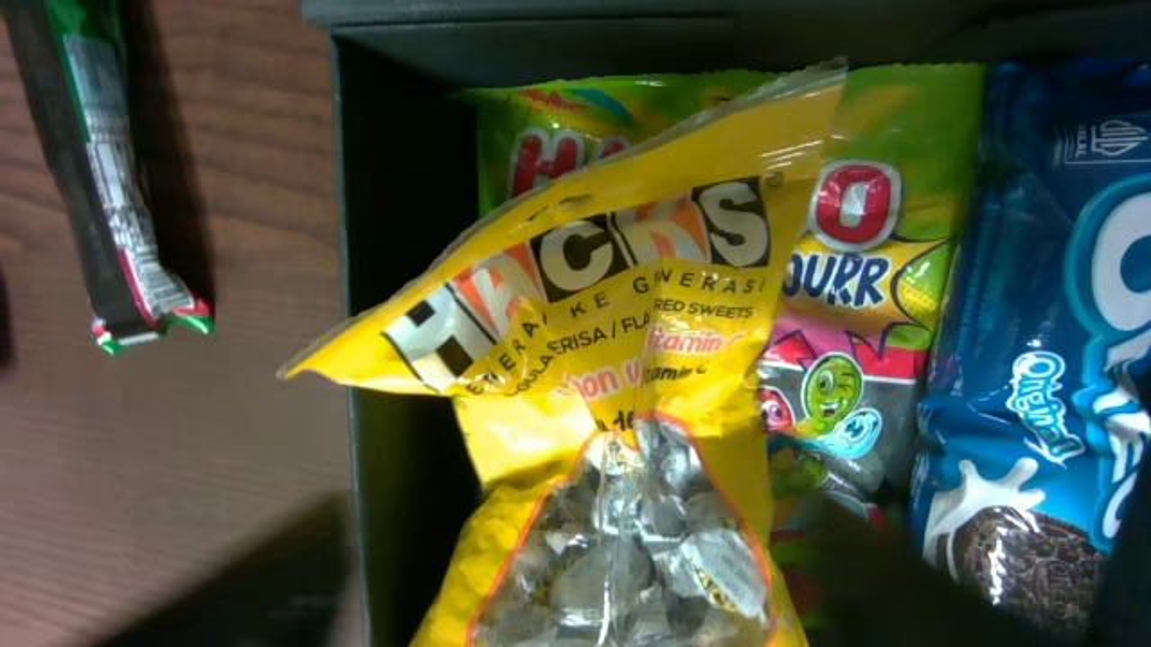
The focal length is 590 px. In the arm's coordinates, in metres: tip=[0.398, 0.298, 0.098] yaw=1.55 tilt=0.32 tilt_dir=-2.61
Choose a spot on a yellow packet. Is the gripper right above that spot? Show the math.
Yellow packet: pixel (585, 317)
Where the gripper would land: (625, 374)
Offset right in the image ≈ -0.003 m
Offset up in the image ≈ 0.031 m
Image right, in the arm's axes = (cos(yaw), sin(yaw)) = (cos(1.55), sin(1.55)) = (0.021, 1.000)
Image up, in the arm's axes = (-sin(yaw), cos(yaw)) = (-1.000, 0.021)
Move = offset right × image right + offset up × image up = -0.003 × (0.021, 1.000) + 0.031 × (-1.000, 0.021) = (-0.031, -0.002) m
Target = tip + move = (0.398, 0.298) + (-0.031, -0.002) = (0.367, 0.296) m
Length of the move = √((-0.031)² + (-0.002)²) = 0.031 m
Lined up (within 0.02 m)? 0.031 ≥ 0.02, so no
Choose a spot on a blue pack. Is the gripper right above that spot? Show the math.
Blue pack: pixel (1033, 414)
Where the gripper would land: (625, 374)
Offset right in the image ≈ 0.100 m
Offset up in the image ≈ 0.007 m, after correcting for the viewing angle (in raw pixels, the point is below the landing spot)
Image right, in the arm's axes = (cos(yaw), sin(yaw)) = (cos(1.55), sin(1.55)) = (0.021, 1.000)
Image up, in the arm's axes = (-sin(yaw), cos(yaw)) = (-1.000, 0.021)
Move = offset right × image right + offset up × image up = 0.100 × (0.021, 1.000) + 0.007 × (-1.000, 0.021) = (-0.005, 0.100) m
Target = tip + move = (0.398, 0.298) + (-0.005, 0.100) = (0.393, 0.398) m
Length of the move = √((-0.005)² + 0.100²) = 0.100 m
Lined up (within 0.02 m)? 0.100 ≥ 0.02, so no
